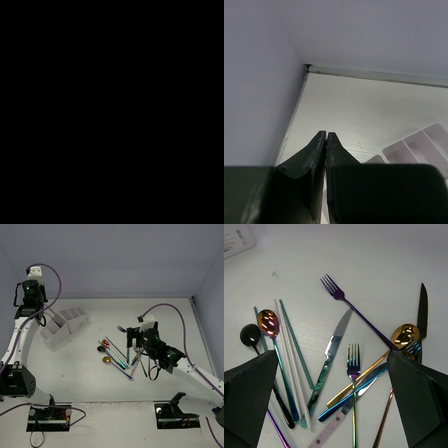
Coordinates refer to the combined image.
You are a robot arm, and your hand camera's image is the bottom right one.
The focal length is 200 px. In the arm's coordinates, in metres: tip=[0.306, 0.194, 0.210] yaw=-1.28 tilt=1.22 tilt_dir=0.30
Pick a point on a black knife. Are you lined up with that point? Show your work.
Black knife: pixel (421, 313)
Spot straight below the gripper: (336, 381)
Gap right in the image ≈ 0.162 m
Gap up in the image ≈ 0.124 m
Image right, in the arm's axes = (cos(yaw), sin(yaw)) = (cos(-1.28), sin(-1.28)) = (0.287, -0.958)
Image up, in the arm's axes = (-sin(yaw), cos(yaw)) = (0.958, 0.287)
Move = gap right × image right + gap up × image up = 0.162 × (0.287, -0.958) + 0.124 × (0.958, 0.287) = (0.165, -0.120) m
New position = tip + move = (0.306, 0.194) + (0.165, -0.120) = (0.471, 0.074) m
Distance to move = √(0.165² + (-0.120)²) = 0.204 m
Lined up (within 0.02 m)? 0.204 ≥ 0.02, so no
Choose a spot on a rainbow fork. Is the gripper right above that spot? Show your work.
Rainbow fork: pixel (353, 363)
Spot straight below the gripper: (336, 381)
Gap right in the image ≈ 0.030 m
Gap up in the image ≈ 0.031 m
Image right, in the arm's axes = (cos(yaw), sin(yaw)) = (cos(-1.28), sin(-1.28)) = (0.287, -0.958)
Image up, in the arm's axes = (-sin(yaw), cos(yaw)) = (0.958, 0.287)
Move = gap right × image right + gap up × image up = 0.030 × (0.287, -0.958) + 0.031 × (0.958, 0.287) = (0.038, -0.020) m
New position = tip + move = (0.306, 0.194) + (0.038, -0.020) = (0.344, 0.174) m
Distance to move = √(0.038² + (-0.020)²) = 0.043 m
Lined up (within 0.02 m)? 0.043 ≥ 0.02, so no
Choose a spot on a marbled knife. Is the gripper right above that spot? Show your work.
Marbled knife: pixel (331, 352)
Spot straight below the gripper: (336, 381)
Gap right in the image ≈ -0.010 m
Gap up in the image ≈ 0.050 m
Image right, in the arm's axes = (cos(yaw), sin(yaw)) = (cos(-1.28), sin(-1.28)) = (0.287, -0.958)
Image up, in the arm's axes = (-sin(yaw), cos(yaw)) = (0.958, 0.287)
Move = gap right × image right + gap up × image up = -0.010 × (0.287, -0.958) + 0.050 × (0.958, 0.287) = (0.045, 0.024) m
New position = tip + move = (0.306, 0.194) + (0.045, 0.024) = (0.351, 0.218) m
Distance to move = √(0.045² + 0.024²) = 0.051 m
Lined up (within 0.02 m)? 0.051 ≥ 0.02, so no
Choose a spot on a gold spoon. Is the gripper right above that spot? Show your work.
Gold spoon: pixel (404, 335)
Spot straight below the gripper: (336, 381)
Gap right in the image ≈ 0.119 m
Gap up in the image ≈ 0.076 m
Image right, in the arm's axes = (cos(yaw), sin(yaw)) = (cos(-1.28), sin(-1.28)) = (0.287, -0.958)
Image up, in the arm's axes = (-sin(yaw), cos(yaw)) = (0.958, 0.287)
Move = gap right × image right + gap up × image up = 0.119 × (0.287, -0.958) + 0.076 × (0.958, 0.287) = (0.107, -0.092) m
New position = tip + move = (0.306, 0.194) + (0.107, -0.092) = (0.413, 0.102) m
Distance to move = √(0.107² + (-0.092)²) = 0.141 m
Lined up (within 0.02 m)? 0.141 ≥ 0.02, so no
